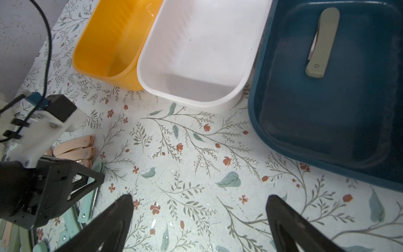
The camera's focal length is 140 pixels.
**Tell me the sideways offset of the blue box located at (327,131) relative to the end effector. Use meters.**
About 0.158 meters to the right, I think.

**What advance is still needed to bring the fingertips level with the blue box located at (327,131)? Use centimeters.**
The blue box located at (327,131) is 9.3 centimeters ahead.

